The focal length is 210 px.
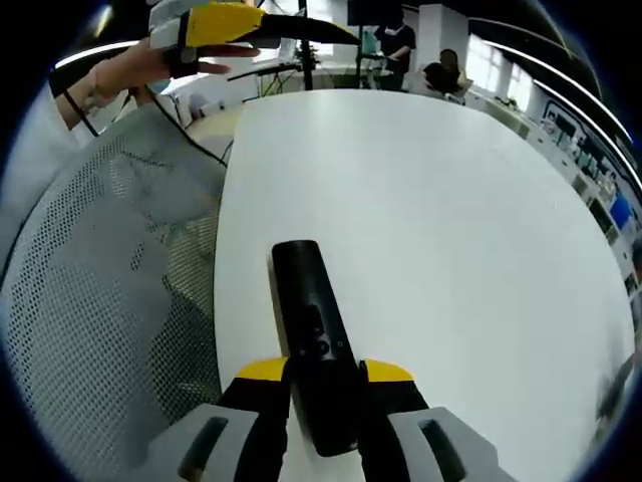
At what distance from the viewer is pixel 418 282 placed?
15.9 cm

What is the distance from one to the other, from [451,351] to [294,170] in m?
0.255

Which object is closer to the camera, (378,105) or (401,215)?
(401,215)

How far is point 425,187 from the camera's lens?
231 millimetres

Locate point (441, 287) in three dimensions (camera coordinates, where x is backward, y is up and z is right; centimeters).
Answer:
(-15.6, -2.7, 9.9)

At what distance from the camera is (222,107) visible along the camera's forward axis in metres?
2.648

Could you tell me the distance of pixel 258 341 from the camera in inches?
5.37

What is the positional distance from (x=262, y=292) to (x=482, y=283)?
7.64 inches

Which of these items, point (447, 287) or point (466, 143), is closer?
point (447, 287)

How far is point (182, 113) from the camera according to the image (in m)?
2.259

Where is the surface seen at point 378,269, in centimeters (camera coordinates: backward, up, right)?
(-16.8, -1.1, 4.6)

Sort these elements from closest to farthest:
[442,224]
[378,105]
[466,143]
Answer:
[442,224] → [466,143] → [378,105]

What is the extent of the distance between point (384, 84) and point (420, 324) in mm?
2228

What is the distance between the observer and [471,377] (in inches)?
4.37

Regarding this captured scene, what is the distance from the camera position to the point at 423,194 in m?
0.222

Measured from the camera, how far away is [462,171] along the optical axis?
26.0 centimetres

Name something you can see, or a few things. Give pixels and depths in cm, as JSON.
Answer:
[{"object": "plain white round table", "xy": [451, 231], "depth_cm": 19.0}, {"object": "slim black plastic remote control", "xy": [313, 341], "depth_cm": 11.5}]
